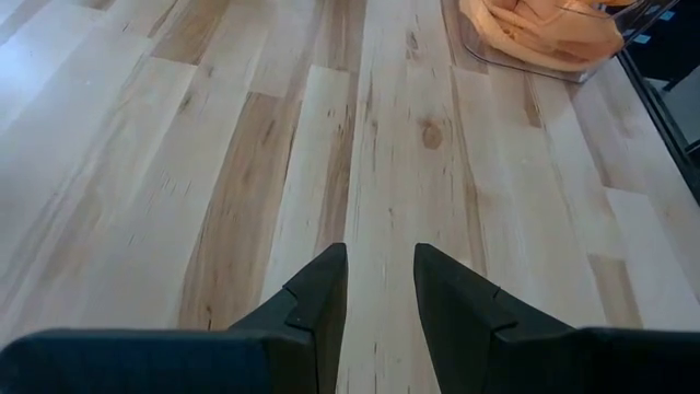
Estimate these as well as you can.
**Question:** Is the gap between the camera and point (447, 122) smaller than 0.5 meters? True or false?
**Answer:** True.

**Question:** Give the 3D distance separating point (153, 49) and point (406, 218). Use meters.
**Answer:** Best guess: 0.245 meters.

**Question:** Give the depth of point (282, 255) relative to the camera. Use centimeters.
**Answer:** Maybe 21.6 centimeters.

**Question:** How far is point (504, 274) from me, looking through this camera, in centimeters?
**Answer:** About 23.9 centimeters from the camera.

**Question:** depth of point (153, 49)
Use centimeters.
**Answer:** Close to 28.7 centimeters.

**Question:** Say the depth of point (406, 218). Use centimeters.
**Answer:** That's 24.8 centimeters.

